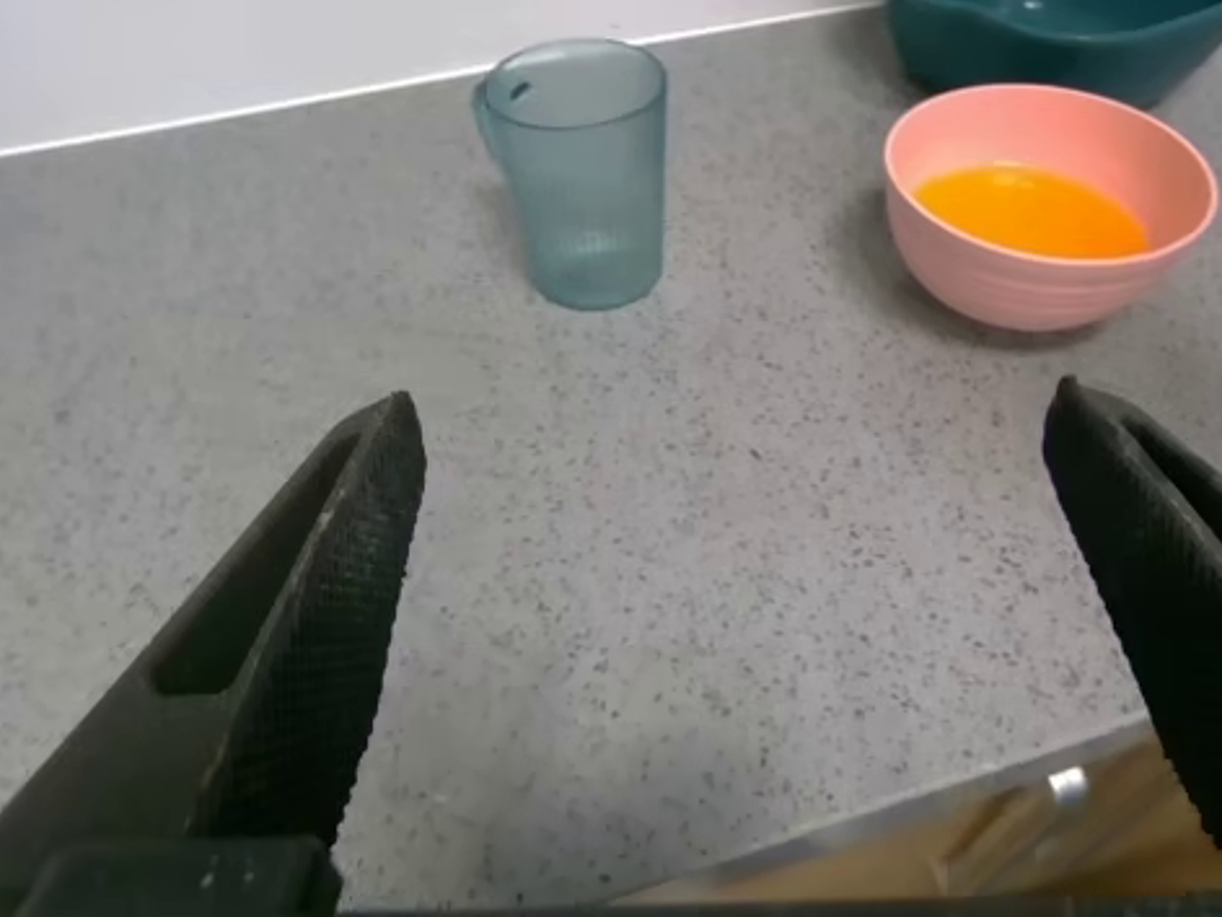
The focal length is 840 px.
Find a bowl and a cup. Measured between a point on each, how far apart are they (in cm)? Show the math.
Bowl: pixel (1029, 265), depth ~ 34.5 cm
Cup: pixel (573, 174), depth ~ 36.8 cm
Offset in the image plane ~ 19.7 cm
Depth offset = 36.8 - 34.5 = 2.3 cm
Straight-line distance = sqrt(offset in the image plane**2 + depth offset**2) = sqrt(19.7**2 + 2.3**2) = 19.8 cm
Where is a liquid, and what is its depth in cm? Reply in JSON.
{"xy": [1039, 205], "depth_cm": 44.0}
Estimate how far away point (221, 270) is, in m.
0.473
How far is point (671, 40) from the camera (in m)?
0.626
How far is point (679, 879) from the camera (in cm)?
26.7
